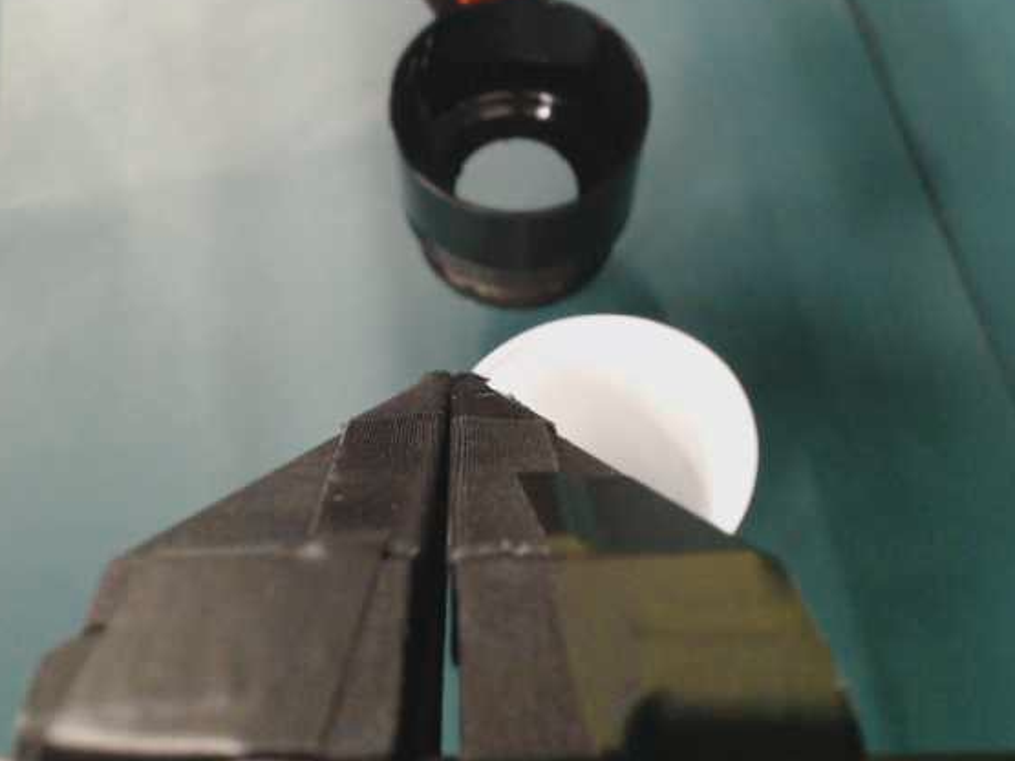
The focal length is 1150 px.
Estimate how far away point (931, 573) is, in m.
0.325
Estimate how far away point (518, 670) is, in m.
0.061
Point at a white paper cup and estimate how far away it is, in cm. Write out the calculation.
Pixel: (628, 386)
Edge pixels: (529, 331), (756, 461)
Span in the image = sqrt((756 - 529)^2 + (461 - 331)^2) = 262 px
Actual span: about 6.9 cm
Distance from the camera = focal length * actual span / span in the image = 1150 * 6.9 / 262 = 30.3 cm
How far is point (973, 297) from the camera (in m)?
0.365
